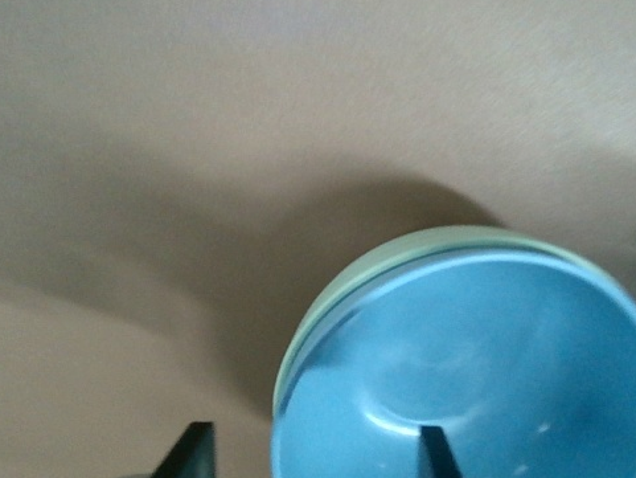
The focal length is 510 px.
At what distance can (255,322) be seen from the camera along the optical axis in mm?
225

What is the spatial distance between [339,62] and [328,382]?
4.92 inches

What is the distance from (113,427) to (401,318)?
0.15 meters

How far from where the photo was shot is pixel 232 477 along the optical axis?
0.851ft

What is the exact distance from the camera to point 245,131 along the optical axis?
0.639 ft

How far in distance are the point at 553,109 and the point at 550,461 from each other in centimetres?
13.9

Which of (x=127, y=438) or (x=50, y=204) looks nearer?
(x=50, y=204)

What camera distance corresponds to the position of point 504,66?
0.18m

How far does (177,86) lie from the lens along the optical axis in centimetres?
19.0

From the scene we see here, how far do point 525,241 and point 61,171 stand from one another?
172 mm

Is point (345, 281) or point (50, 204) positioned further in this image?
point (50, 204)

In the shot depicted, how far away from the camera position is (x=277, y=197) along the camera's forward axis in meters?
0.20

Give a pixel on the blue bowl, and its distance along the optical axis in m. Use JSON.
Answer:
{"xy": [489, 387], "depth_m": 0.218}

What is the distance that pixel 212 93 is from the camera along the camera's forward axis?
0.19 metres

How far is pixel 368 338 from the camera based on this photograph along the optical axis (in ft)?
0.70

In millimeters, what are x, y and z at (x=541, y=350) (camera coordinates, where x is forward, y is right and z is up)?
(204, 93, -46)

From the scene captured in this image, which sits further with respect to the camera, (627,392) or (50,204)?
(50,204)

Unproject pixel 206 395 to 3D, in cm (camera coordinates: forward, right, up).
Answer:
(24.0, -5.2, -7.4)
